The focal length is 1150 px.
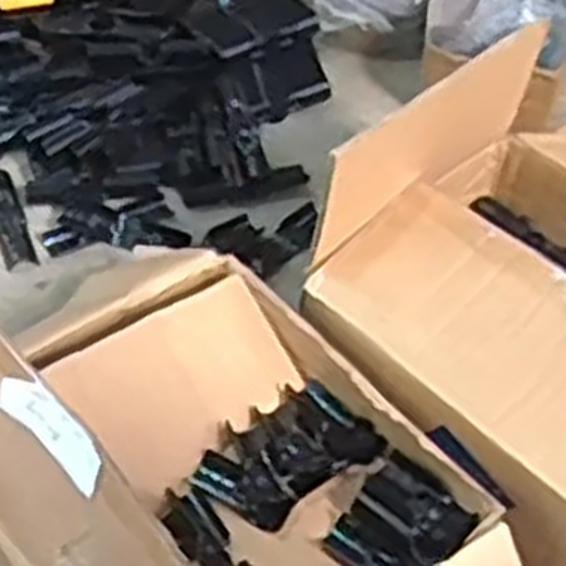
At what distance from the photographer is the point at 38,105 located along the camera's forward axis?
1.165 metres

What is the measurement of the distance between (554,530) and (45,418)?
0.377 m

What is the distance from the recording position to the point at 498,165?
41.76 inches

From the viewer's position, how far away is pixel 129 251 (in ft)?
3.558

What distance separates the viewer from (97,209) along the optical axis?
1.112 m

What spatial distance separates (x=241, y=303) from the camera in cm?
93.5

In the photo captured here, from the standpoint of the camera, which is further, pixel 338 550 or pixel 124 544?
pixel 338 550

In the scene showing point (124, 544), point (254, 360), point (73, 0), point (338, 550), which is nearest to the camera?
point (124, 544)

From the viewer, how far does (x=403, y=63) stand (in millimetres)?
1290

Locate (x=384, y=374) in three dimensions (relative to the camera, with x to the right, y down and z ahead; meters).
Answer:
(0.078, 0.070, 0.887)

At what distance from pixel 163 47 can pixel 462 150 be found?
360 mm

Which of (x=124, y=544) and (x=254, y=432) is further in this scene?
(x=254, y=432)

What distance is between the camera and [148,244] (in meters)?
1.083

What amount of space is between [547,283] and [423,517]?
205 mm

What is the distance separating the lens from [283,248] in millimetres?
1116

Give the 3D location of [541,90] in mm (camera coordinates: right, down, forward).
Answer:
(261, -195, 1171)

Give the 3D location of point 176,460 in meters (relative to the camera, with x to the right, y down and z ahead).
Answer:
(-0.079, 0.132, 0.857)

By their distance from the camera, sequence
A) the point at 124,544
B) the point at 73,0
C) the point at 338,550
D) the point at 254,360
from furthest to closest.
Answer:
the point at 73,0
the point at 254,360
the point at 338,550
the point at 124,544

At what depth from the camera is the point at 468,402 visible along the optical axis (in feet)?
2.774

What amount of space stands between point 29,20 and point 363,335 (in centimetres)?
60.3

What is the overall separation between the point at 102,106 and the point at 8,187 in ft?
0.409

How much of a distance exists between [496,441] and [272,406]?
0.176 metres
